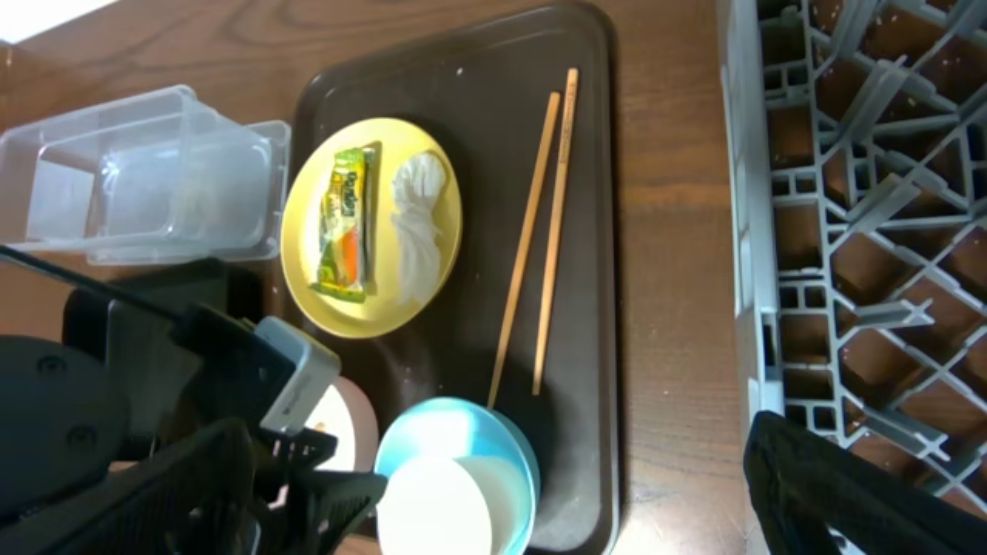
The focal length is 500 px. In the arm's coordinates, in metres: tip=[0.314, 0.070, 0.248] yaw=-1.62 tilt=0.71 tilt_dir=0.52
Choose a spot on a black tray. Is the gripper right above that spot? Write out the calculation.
Black tray: at (464, 82)
Spot straight below the gripper: (658, 385)
Offset right in the picture ~ -0.139 m
Offset up in the picture ~ 0.238 m
Picture right, in the arm's axes = (cos(yaw), sin(yaw)) = (cos(-1.62), sin(-1.62)) = (-0.049, -0.999)
Picture up, in the arm's axes = (-sin(yaw), cos(yaw)) = (0.999, -0.049)
Move = offset right * picture right + offset up * picture up = -0.139 * (-0.049, -0.999) + 0.238 * (0.999, -0.049) = (0.245, 0.127) m
New position = tip + move = (0.314, 0.070) + (0.245, 0.127) = (0.559, 0.197) m
Distance to move = sqrt(0.245**2 + 0.127**2) = 0.276 m
Lined up (within 0.02 m)? 0.276 >= 0.02, so no
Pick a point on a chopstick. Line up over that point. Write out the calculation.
Chopstick: at (552, 97)
Spot straight below the gripper: (658, 385)
Offset right in the picture ~ -0.063 m
Offset up in the picture ~ 0.206 m
Picture right, in the arm's axes = (cos(yaw), sin(yaw)) = (cos(-1.62), sin(-1.62)) = (-0.049, -0.999)
Picture up, in the arm's axes = (-sin(yaw), cos(yaw)) = (0.999, -0.049)
Move = offset right * picture right + offset up * picture up = -0.063 * (-0.049, -0.999) + 0.206 * (0.999, -0.049) = (0.209, 0.053) m
New position = tip + move = (0.314, 0.070) + (0.209, 0.053) = (0.523, 0.123) m
Distance to move = sqrt(0.209**2 + 0.053**2) = 0.216 m
Lined up already (within 0.02 m)? 0.216 >= 0.02, so no
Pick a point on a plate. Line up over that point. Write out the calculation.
Plate: at (358, 321)
Spot straight below the gripper: (658, 385)
Offset right in the picture ~ -0.238 m
Offset up in the picture ~ 0.046 m
Picture right, in the arm's axes = (cos(yaw), sin(yaw)) = (cos(-1.62), sin(-1.62)) = (-0.049, -0.999)
Picture up, in the arm's axes = (-sin(yaw), cos(yaw)) = (0.999, -0.049)
Move = offset right * picture right + offset up * picture up = -0.238 * (-0.049, -0.999) + 0.046 * (0.999, -0.049) = (0.058, 0.236) m
New position = tip + move = (0.314, 0.070) + (0.058, 0.236) = (0.372, 0.306) m
Distance to move = sqrt(0.058**2 + 0.236**2) = 0.243 m
Lined up already (within 0.02 m)? 0.243 >= 0.02, so no
